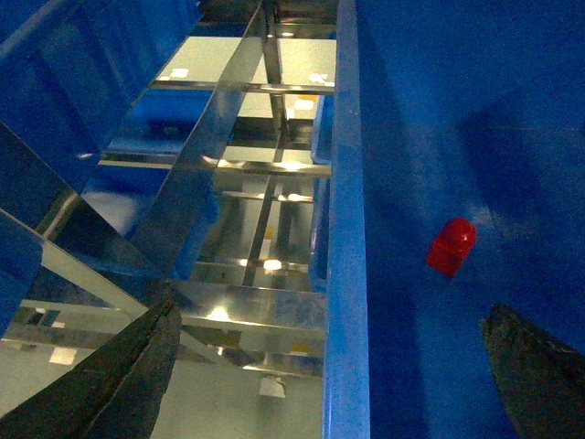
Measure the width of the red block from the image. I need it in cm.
3.1 centimetres

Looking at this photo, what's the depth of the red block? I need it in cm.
33.1 centimetres

